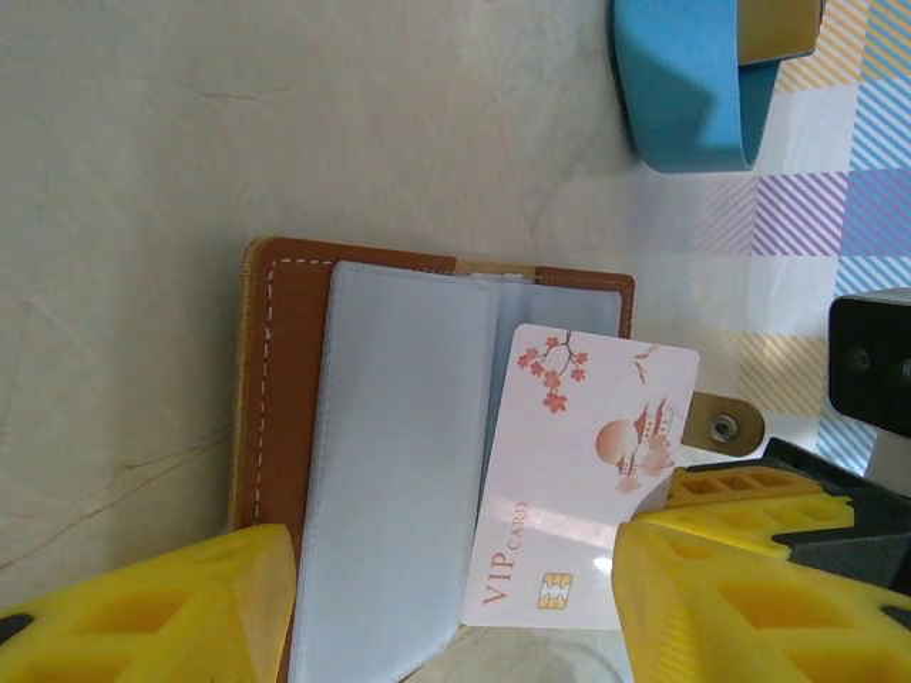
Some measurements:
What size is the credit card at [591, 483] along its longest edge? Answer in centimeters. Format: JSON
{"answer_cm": 9}

